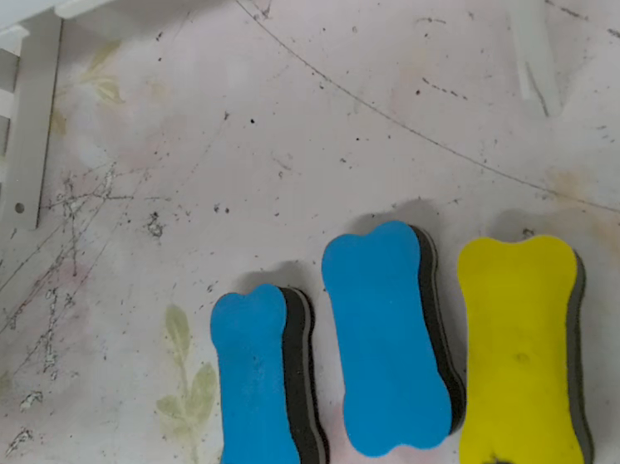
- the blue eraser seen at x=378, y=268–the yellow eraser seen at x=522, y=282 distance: 0.050 metres
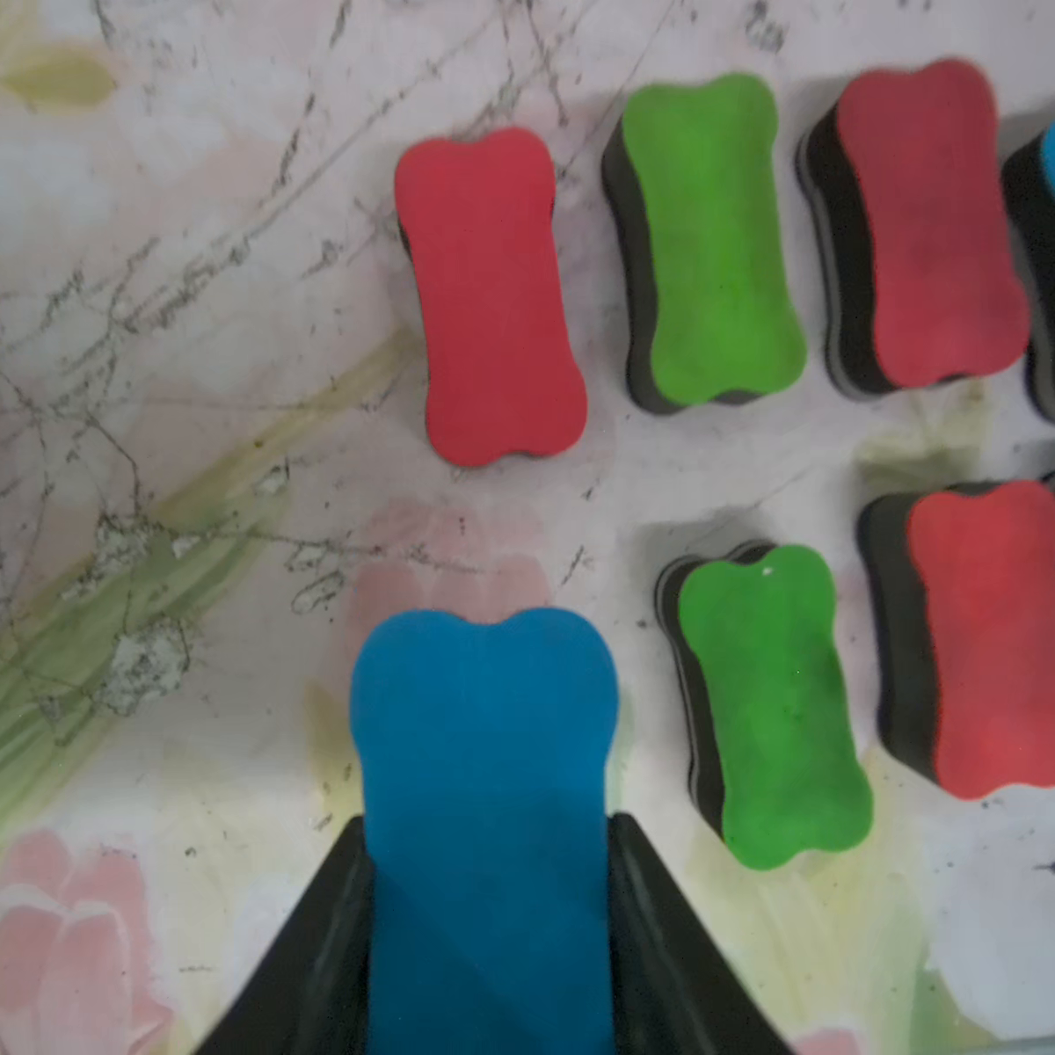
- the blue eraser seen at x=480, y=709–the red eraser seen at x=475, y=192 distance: 0.109 metres
